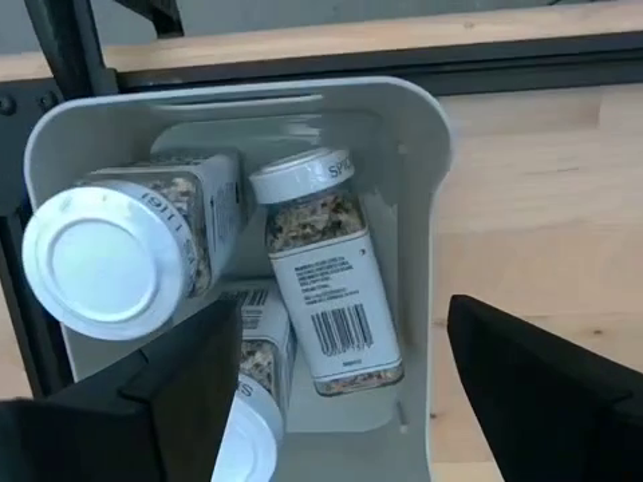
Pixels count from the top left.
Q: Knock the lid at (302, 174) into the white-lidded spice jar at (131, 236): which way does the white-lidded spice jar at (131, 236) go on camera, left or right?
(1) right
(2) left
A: (2)
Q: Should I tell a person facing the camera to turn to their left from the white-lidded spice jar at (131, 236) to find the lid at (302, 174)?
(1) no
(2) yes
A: (2)
